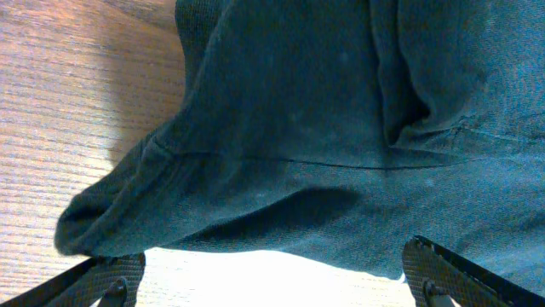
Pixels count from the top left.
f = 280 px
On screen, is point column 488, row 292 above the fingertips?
No.
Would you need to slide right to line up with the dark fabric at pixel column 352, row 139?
yes
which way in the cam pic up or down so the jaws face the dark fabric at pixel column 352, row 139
I'd say up.
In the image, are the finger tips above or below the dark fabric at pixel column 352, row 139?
The finger tips appear below the dark fabric at pixel column 352, row 139 in the image.
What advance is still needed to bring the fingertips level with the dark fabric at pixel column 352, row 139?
Looks like 3.4 centimetres.
